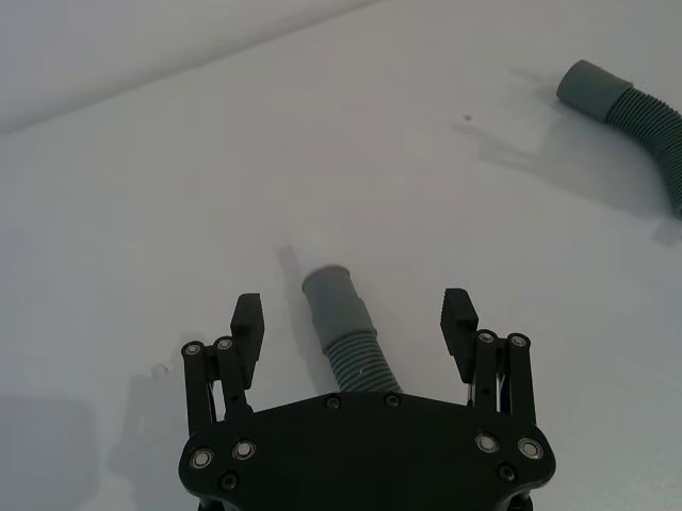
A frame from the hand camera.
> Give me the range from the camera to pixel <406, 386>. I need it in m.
roughly 0.200 m
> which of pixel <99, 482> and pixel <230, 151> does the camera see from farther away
pixel <230, 151>
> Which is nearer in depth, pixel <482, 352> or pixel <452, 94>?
pixel <482, 352>
